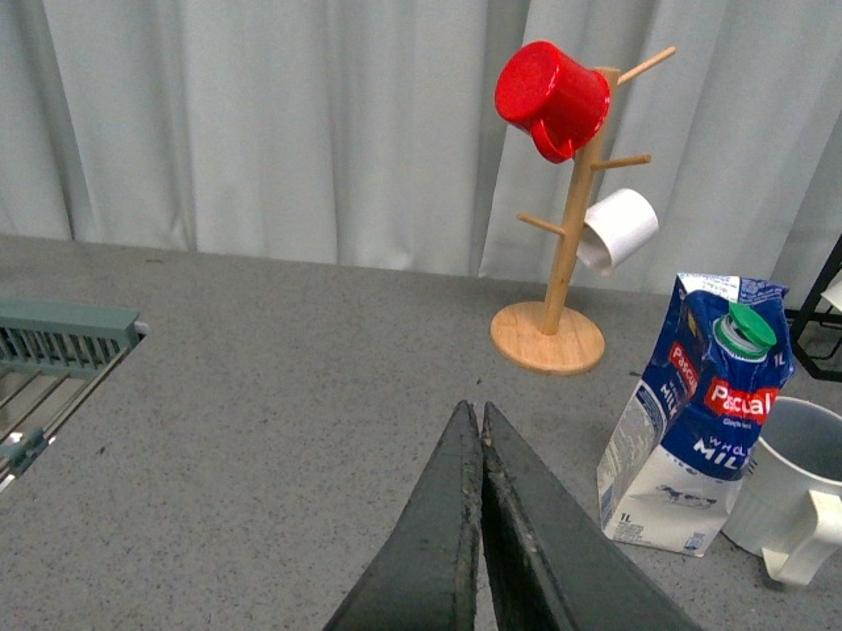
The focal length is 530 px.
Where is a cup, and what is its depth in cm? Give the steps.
Pixel: (557, 99)
Endpoints: (512, 57), (592, 135)
Size in the image = sqrt((592 - 512)^2 + (135 - 57)^2) = 112 px
Physical size ≈ 9.1 cm
Distance = focal length * physical size / size in the image = 530 * 9.1 / 112 = 43.1 cm
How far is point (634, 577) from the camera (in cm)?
6.1
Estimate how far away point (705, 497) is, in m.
0.34
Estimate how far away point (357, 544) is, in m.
0.38
